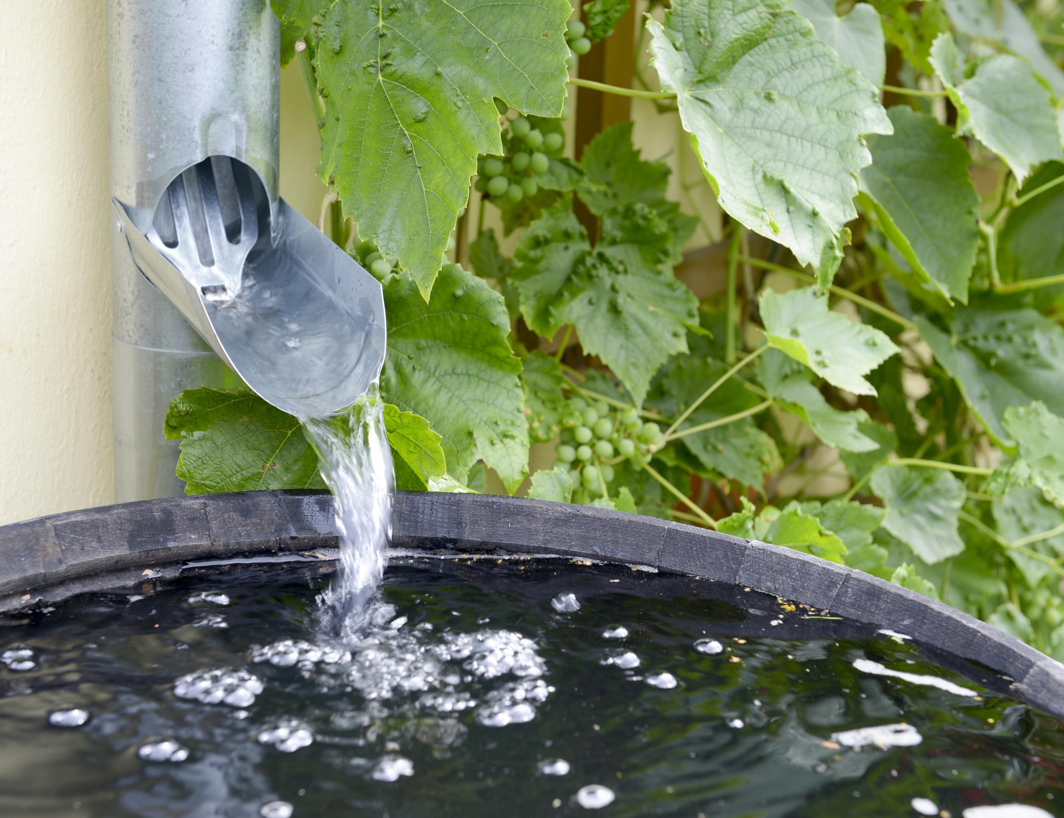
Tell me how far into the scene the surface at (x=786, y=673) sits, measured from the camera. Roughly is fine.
It's about 0.62 metres away.
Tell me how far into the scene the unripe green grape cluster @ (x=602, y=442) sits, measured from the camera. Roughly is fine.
It's about 1.01 metres away.
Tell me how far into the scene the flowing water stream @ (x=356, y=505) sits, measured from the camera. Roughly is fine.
It's about 0.70 metres away.
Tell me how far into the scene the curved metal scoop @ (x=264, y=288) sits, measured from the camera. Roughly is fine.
It's about 0.77 metres away.
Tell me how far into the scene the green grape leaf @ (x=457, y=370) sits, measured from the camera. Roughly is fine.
It's about 0.81 metres away.
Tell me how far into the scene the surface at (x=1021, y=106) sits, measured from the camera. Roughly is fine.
It's about 1.04 metres away.
